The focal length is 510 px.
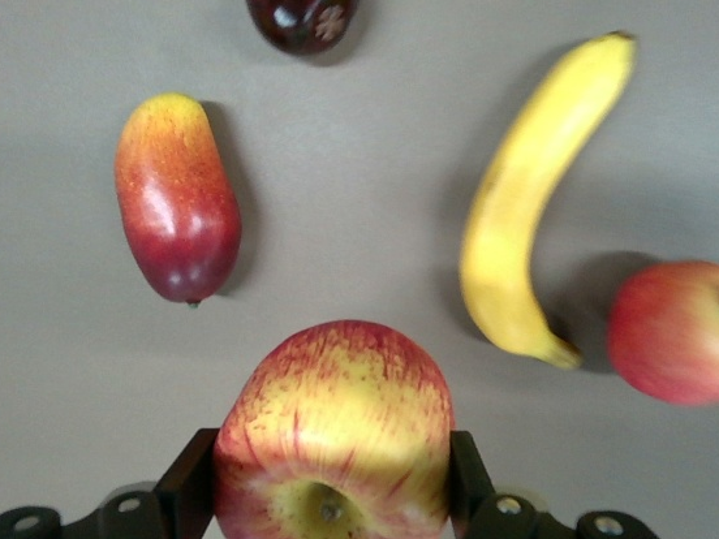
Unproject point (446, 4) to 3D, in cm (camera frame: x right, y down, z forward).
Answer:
(4.9, -15.1, 28.8)

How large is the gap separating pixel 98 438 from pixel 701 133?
0.457m

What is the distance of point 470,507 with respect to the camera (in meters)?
0.118

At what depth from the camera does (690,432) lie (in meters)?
0.326

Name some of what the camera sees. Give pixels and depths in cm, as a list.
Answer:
- apple (332, 451): 12.3 cm

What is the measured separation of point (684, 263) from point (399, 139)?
0.173 metres

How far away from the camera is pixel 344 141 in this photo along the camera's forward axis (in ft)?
1.023

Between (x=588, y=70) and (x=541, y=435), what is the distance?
230mm

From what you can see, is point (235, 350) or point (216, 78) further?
point (235, 350)

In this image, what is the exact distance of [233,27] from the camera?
0.304 meters

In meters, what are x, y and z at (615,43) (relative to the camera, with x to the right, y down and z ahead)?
(0.131, -0.115, 0.255)

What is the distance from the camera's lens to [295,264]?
33.3 centimetres

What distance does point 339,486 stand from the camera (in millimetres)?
126

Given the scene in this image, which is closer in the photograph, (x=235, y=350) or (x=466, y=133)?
(x=466, y=133)

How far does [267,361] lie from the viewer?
150 millimetres

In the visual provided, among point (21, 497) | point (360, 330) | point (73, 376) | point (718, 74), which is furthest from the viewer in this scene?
point (21, 497)

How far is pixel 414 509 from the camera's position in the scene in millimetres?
126

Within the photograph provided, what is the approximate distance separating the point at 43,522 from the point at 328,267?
0.239 m
